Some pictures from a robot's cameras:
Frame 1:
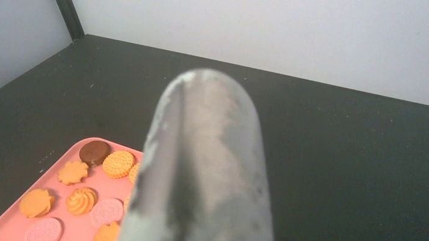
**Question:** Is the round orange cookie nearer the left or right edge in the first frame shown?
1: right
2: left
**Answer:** 2

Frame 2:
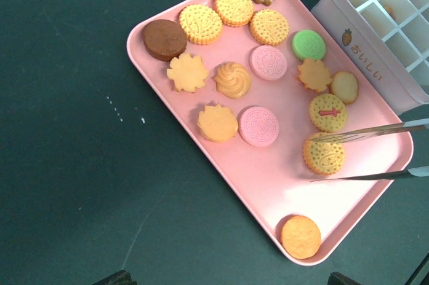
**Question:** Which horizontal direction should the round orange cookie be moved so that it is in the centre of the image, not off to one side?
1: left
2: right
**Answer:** 1

